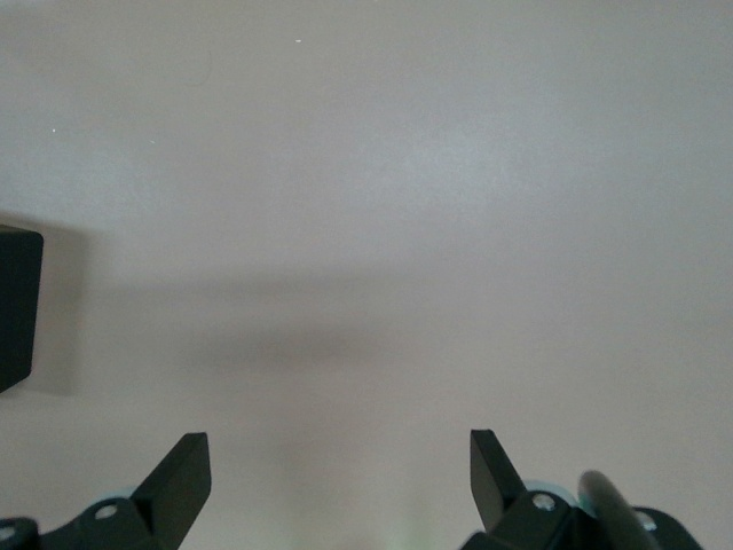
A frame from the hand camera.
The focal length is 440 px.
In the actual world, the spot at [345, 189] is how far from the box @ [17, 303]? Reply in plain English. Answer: The box @ [17, 303] lies at a distance from the spot at [345, 189] of about 47.4 cm.
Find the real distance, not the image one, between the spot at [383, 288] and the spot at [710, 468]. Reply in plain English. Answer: The estimated distance from the spot at [710, 468] to the spot at [383, 288] is 55.0 cm.
